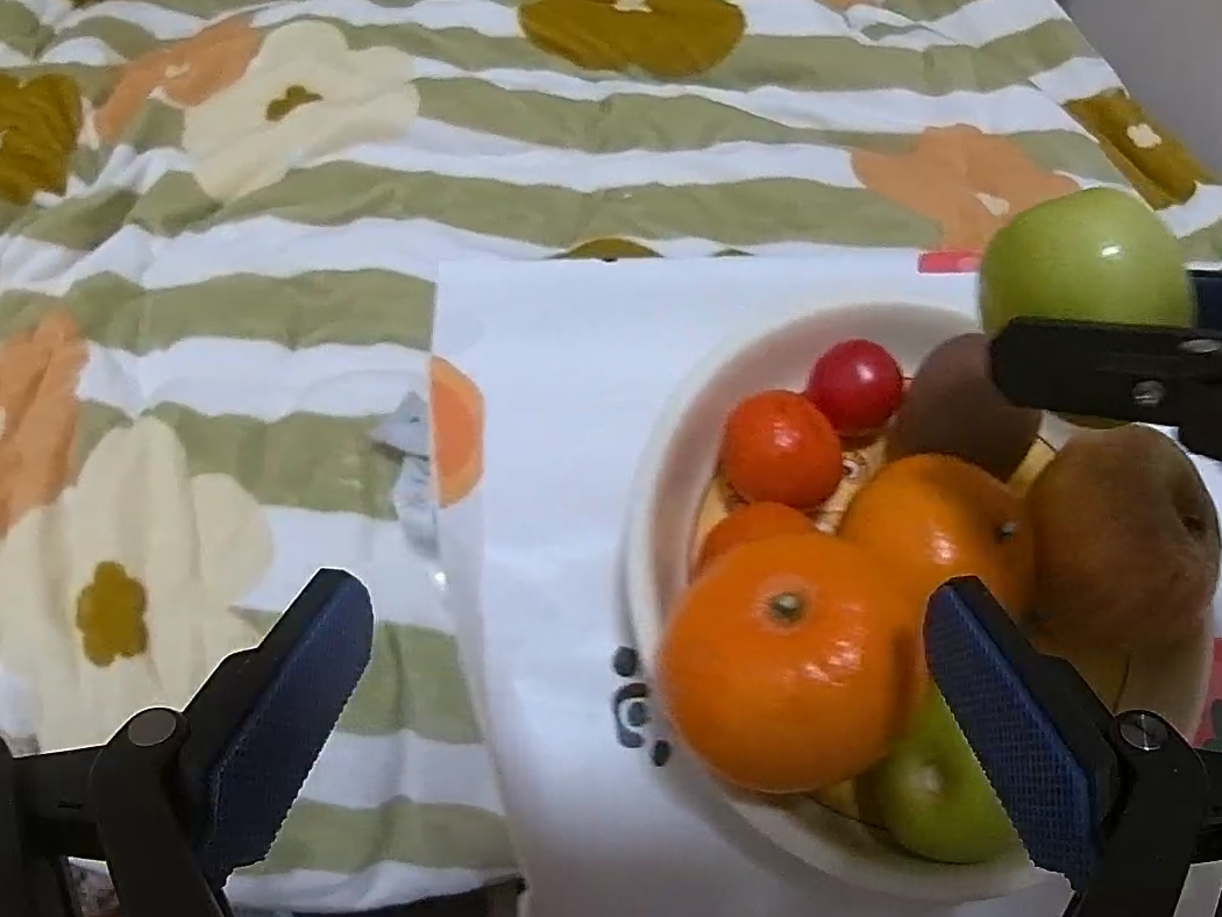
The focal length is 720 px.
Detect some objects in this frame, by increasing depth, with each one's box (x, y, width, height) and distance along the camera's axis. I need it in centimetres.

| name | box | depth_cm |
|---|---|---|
| orange fruit | [656, 534, 261, 260] | 12.5 |
| brown pear | [1028, 425, 194, 227] | 15.8 |
| orange fruit | [838, 454, 198, 165] | 16.8 |
| orange fruit | [695, 502, 122, 73] | 18.8 |
| orange fruit | [720, 390, 124, 120] | 20.0 |
| white bowl | [624, 303, 588, 599] | 20.4 |
| brown kiwi | [886, 333, 156, 148] | 21.2 |
| red cherry tomato | [804, 339, 100, 96] | 22.7 |

